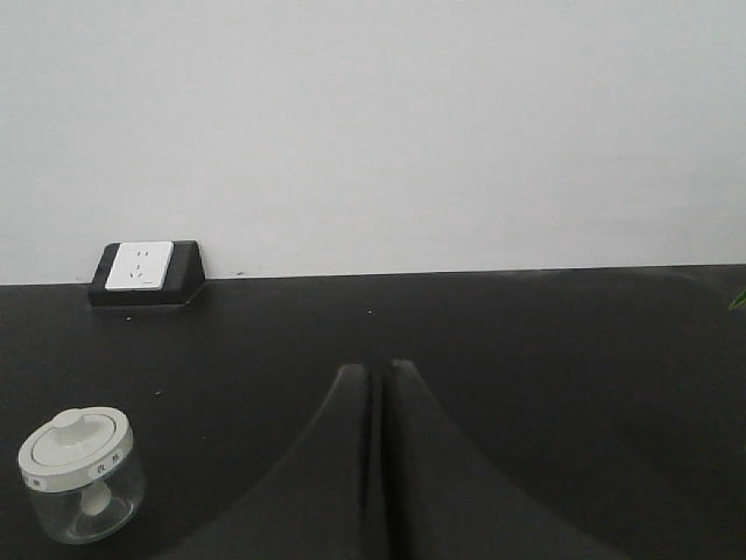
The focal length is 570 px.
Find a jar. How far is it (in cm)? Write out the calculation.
Position in the image: (78, 463)
Opposite edges: (63, 412), (104, 536)
Apparent size = √((104 - 63)² + (536 - 412)²) = 131 px
Physical size ≈ 10.3 cm
Depth = focal length × physical size / apparent size = 570 × 10.3 / 131 = 44.8 cm
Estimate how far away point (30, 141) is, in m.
0.86
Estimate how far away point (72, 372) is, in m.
0.70
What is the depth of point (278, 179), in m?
0.85
